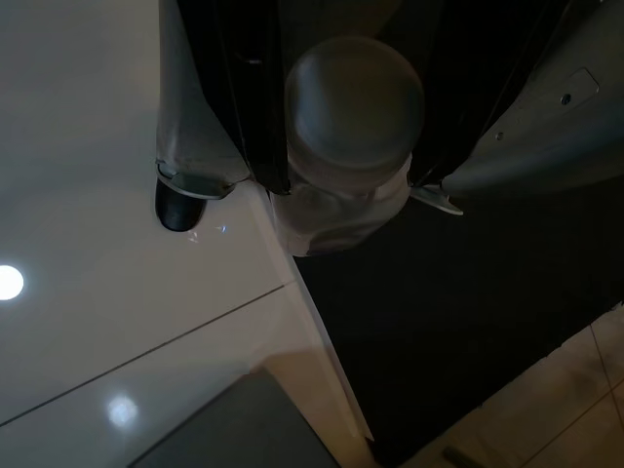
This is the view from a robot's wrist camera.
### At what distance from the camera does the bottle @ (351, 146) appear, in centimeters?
8.5

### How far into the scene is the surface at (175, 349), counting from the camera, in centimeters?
57.1

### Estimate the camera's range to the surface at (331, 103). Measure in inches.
3.3

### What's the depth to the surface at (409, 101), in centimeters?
8.4

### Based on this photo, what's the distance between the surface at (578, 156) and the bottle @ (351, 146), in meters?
0.196

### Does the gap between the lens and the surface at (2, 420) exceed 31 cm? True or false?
True

